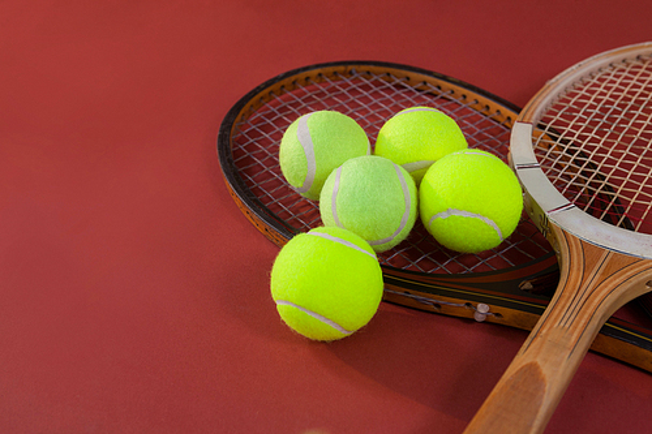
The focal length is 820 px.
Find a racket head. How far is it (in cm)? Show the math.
Pixel: (372, 114)
Endpoints: (239, 101), (554, 262)
Span in pixels = sqrt((554 - 239)**2 + (262 - 101)**2) = 354 px
True span ~ 27.4 cm
Depth = focal length * true span / span in pixels = 820 * 27.4 / 354 = 63.5 cm
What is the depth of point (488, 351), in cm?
48.1
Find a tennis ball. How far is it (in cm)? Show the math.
Pixel: (326, 283)
Endpoints: (314, 339), (339, 228)
Span in pixels = sqrt((339 - 314)**2 + (339 - 228)**2) = 114 px
True span ~ 6.3 cm
Depth = focal length * true span / span in pixels = 820 * 6.3 / 114 = 45.3 cm
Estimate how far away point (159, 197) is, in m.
0.59
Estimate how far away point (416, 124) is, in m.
0.53
